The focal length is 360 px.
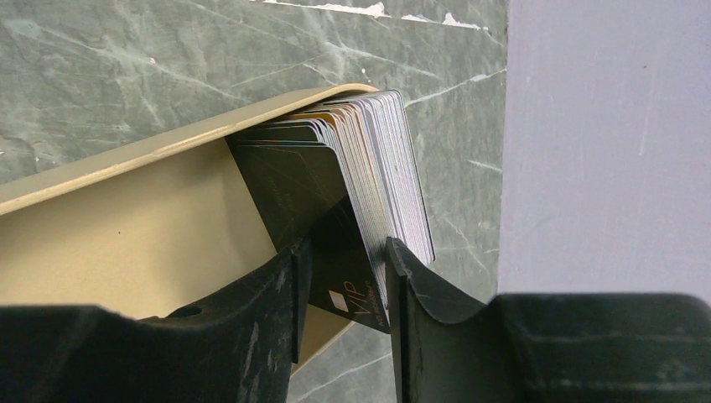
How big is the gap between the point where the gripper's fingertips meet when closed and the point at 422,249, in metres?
0.03

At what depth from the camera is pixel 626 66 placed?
267 millimetres

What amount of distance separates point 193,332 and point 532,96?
1.107 feet

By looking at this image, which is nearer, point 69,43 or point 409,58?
point 69,43

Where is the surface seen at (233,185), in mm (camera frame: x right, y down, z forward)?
(-55, -6, 157)

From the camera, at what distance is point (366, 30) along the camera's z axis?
0.20 meters

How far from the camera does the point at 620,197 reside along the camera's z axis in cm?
29.0

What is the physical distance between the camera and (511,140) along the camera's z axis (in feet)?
1.11

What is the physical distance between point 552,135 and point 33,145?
1.108ft

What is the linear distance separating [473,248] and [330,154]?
0.25 metres

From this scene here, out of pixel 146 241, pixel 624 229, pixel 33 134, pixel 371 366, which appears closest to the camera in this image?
pixel 33 134

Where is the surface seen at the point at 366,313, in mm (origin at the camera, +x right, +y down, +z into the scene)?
(2, 48, 155)

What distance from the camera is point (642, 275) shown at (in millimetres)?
291

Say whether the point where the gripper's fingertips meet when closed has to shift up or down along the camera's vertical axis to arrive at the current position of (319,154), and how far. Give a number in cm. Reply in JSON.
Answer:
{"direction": "up", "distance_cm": 3.4}

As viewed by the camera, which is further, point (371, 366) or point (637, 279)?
point (637, 279)

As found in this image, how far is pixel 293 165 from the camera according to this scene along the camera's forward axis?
135 millimetres

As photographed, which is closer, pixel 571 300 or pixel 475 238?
pixel 571 300

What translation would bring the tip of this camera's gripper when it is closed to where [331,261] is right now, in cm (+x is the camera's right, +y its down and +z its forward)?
(-0.7, 0.7, 0.3)

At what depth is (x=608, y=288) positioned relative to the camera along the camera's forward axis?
312 millimetres

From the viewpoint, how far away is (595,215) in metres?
0.31

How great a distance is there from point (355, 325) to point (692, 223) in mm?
253

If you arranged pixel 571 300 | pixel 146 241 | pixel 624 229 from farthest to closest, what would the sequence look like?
pixel 624 229 > pixel 146 241 > pixel 571 300

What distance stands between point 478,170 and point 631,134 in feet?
0.38

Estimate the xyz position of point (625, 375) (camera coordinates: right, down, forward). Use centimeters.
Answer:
(2.1, 1.4, 2.9)

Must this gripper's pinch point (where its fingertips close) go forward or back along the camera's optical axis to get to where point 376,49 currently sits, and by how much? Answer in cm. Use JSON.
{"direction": "forward", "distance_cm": 6.0}

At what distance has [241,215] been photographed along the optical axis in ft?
0.53

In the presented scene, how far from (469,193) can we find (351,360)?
0.544ft
